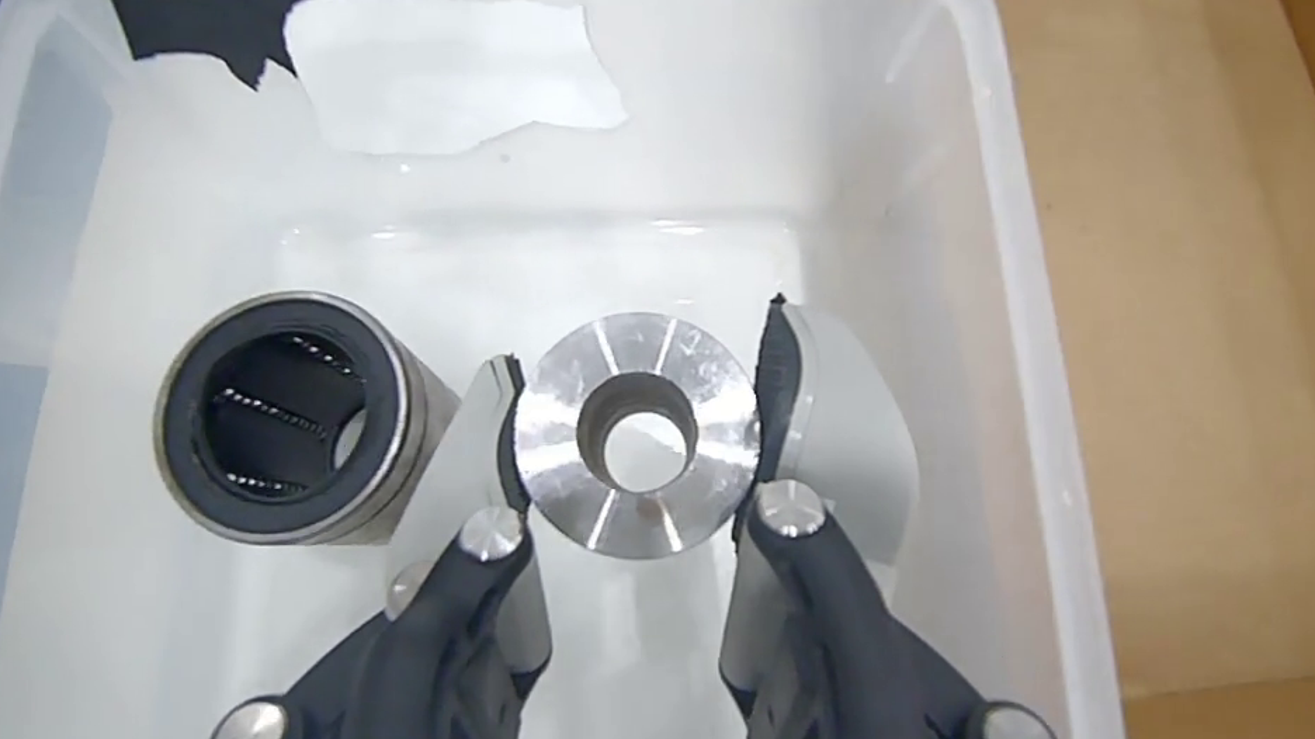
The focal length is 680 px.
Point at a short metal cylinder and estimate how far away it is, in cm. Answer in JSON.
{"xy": [297, 426], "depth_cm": 16.8}
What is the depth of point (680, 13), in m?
0.142
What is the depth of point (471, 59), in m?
0.152
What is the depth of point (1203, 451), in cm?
20.3
